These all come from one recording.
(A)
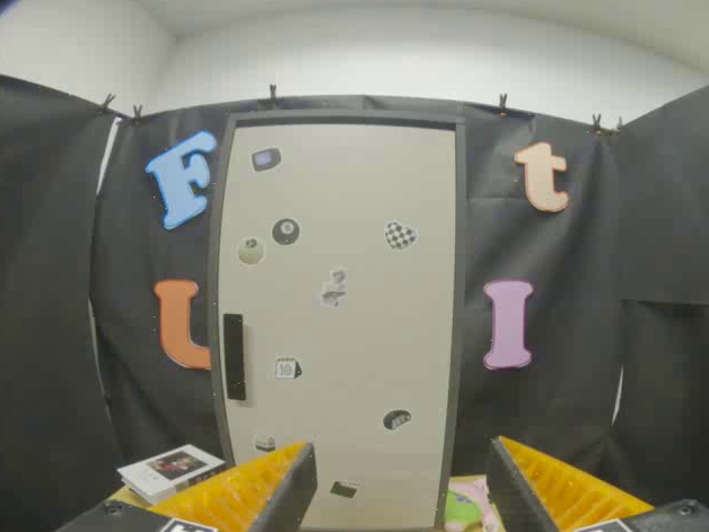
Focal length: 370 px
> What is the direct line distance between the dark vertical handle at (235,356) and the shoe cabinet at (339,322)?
17.3 centimeters
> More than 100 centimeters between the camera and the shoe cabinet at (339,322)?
no
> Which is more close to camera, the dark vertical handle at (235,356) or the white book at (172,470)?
the dark vertical handle
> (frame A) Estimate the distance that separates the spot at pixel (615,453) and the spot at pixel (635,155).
129.1 centimeters
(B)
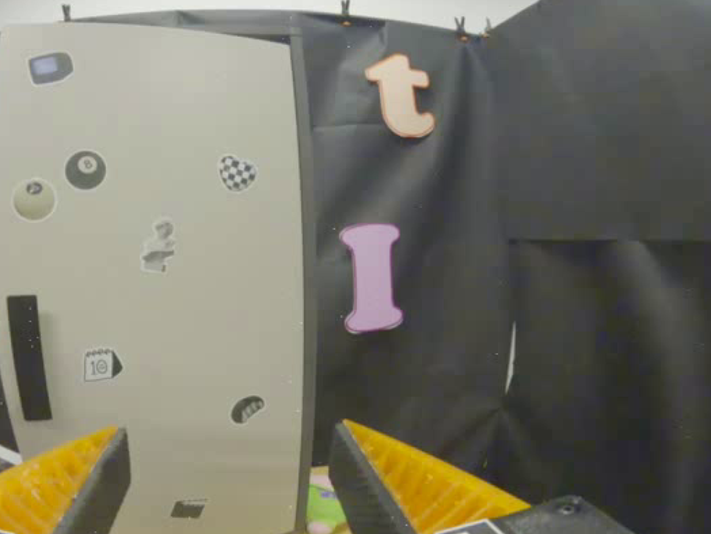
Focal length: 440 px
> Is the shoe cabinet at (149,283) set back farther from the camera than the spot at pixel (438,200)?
no
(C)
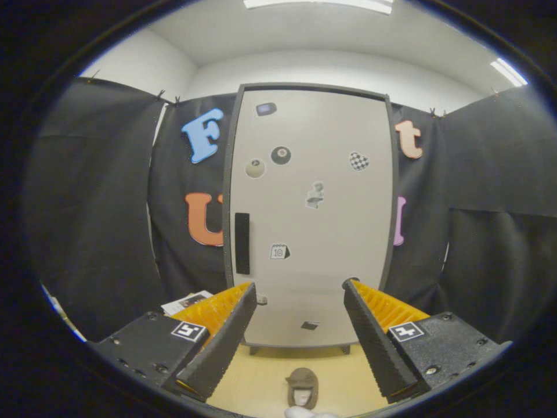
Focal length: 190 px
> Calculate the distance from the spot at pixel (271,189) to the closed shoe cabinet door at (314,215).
11.0 centimeters
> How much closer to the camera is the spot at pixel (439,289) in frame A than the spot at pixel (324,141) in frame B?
61.3 centimeters
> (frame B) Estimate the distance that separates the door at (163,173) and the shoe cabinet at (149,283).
14.1 centimeters
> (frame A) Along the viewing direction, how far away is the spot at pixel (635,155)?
100.5 centimeters
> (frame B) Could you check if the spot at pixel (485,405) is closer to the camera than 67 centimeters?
no
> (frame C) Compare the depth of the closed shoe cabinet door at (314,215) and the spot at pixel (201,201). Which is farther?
the spot at pixel (201,201)
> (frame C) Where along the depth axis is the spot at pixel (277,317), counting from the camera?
42.6 centimeters
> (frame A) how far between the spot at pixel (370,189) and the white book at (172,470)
88.2 centimeters
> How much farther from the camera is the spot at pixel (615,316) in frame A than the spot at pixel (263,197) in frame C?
66.3 centimeters
